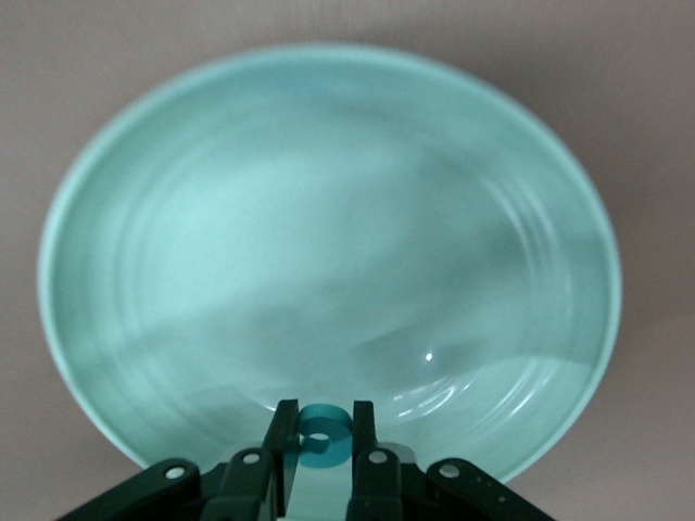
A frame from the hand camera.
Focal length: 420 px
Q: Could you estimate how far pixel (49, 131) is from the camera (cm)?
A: roughly 13.9 centimetres
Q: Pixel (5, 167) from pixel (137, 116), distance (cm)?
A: roughly 6.8 centimetres
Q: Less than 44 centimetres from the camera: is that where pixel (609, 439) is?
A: yes
